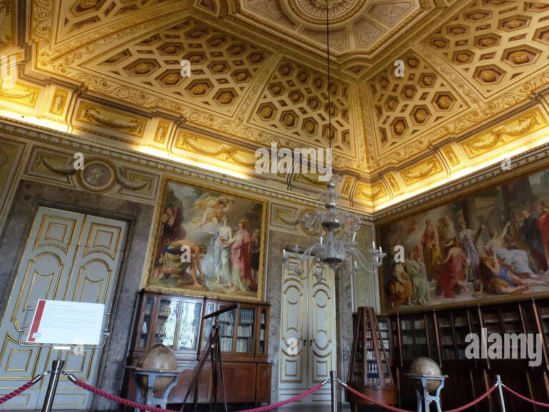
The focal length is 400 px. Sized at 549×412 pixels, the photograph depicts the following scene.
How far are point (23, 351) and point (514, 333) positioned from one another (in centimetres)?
960

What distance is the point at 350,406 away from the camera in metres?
9.46

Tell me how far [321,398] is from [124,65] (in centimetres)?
943

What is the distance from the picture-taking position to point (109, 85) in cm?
941

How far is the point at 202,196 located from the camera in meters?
10.3

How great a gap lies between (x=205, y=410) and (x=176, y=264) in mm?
3112

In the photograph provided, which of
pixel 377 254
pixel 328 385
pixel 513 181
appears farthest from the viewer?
pixel 328 385

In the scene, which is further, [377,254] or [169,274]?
[169,274]

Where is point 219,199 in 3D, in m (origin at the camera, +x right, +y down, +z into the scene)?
(-1.39, -0.18, 10.49)

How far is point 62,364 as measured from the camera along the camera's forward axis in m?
2.92

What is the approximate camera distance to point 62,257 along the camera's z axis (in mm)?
8600

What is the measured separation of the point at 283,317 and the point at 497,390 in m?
4.99

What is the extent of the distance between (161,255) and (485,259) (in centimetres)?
752

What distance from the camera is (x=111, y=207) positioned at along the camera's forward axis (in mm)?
9232

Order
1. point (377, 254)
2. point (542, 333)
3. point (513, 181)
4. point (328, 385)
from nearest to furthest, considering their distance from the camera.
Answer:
point (377, 254) < point (542, 333) < point (513, 181) < point (328, 385)

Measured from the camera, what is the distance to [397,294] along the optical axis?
11258mm

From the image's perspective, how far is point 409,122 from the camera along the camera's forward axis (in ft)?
36.5

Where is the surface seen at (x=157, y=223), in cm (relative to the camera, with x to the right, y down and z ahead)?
(-271, 40, 960)

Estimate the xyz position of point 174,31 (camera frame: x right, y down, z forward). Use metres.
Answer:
(-2.21, -3.91, 9.06)

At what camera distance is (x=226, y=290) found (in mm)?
9821

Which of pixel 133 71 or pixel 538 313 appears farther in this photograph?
pixel 133 71

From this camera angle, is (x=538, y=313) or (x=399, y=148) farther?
(x=399, y=148)

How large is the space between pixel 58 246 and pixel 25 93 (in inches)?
133
